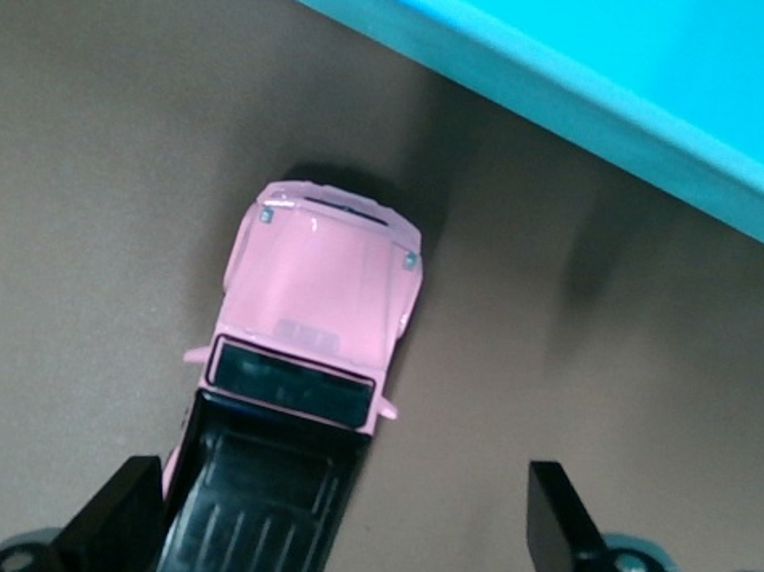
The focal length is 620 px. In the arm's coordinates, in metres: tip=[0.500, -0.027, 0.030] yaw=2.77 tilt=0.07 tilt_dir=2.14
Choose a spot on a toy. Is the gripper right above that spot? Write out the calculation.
Toy: pixel (309, 343)
Where the gripper would land: (350, 473)
Error right in the image: about -0.009 m
Error up in the image: about 0.036 m
Image right, in the arm's axes = (cos(yaw), sin(yaw)) = (cos(2.77), sin(2.77)) = (-0.932, 0.363)
Image up, in the arm's axes = (-sin(yaw), cos(yaw)) = (-0.363, -0.932)
Move = error right * image right + error up * image up = -0.009 * (-0.932, 0.363) + 0.036 * (-0.363, -0.932) = (-0.005, -0.037) m
Target = tip + move = (0.500, -0.027) + (-0.005, -0.037) = (0.495, -0.064) m
Length of the move = sqrt((-0.005)^2 + (-0.037)^2) = 0.037 m
Lined up (within 0.02 m)? 0.037 >= 0.02, so no
